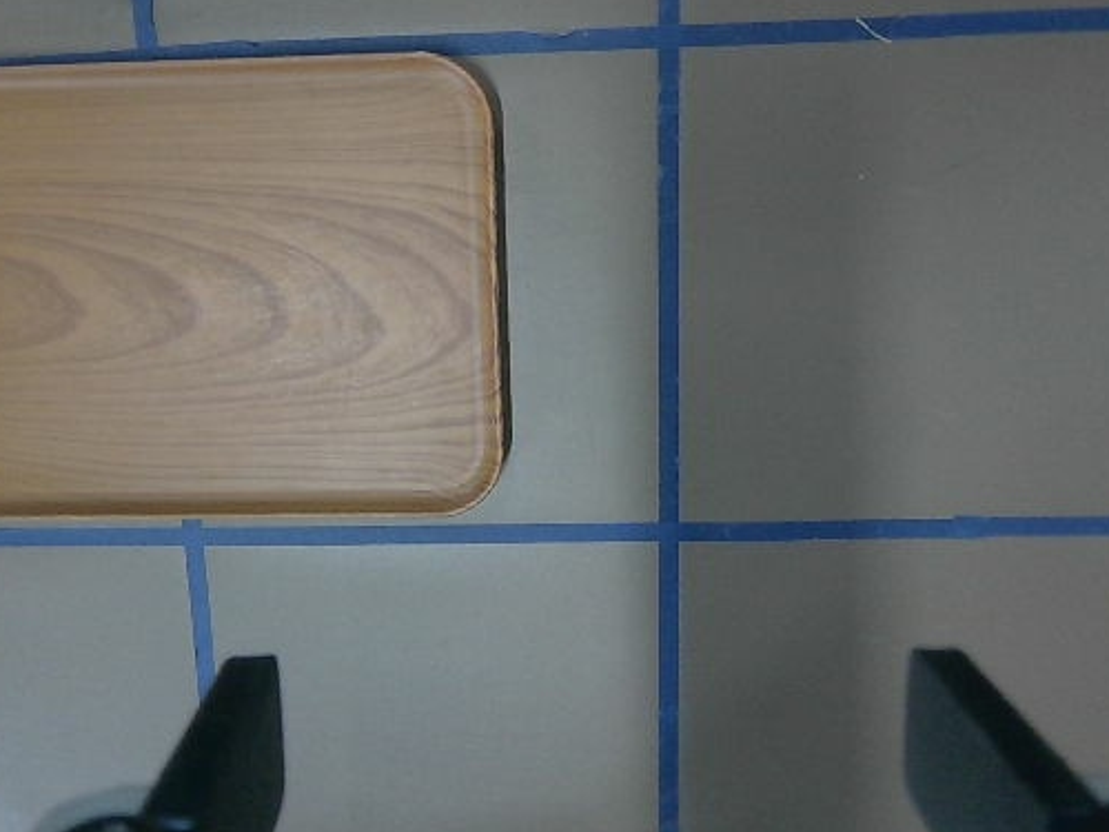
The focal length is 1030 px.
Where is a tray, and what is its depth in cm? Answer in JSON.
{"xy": [178, 289], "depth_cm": 50.3}
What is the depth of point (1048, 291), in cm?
48.2
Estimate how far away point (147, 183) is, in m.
0.494
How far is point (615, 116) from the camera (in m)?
0.477
